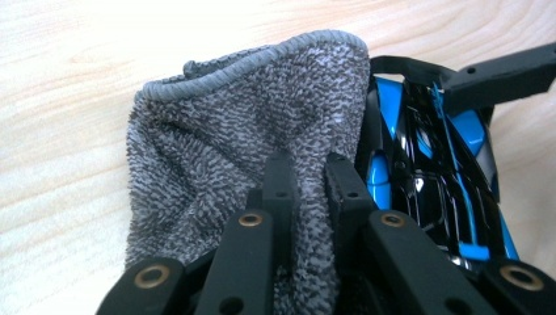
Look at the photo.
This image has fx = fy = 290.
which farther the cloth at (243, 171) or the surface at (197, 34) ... The surface at (197, 34)
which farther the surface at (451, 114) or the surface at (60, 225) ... The surface at (451, 114)
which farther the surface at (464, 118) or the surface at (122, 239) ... The surface at (464, 118)
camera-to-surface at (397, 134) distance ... 0.12 m
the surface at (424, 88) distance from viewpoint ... 0.13 m
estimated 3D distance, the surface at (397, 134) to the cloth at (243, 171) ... 0.07 m
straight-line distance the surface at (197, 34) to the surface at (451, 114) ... 0.14 m
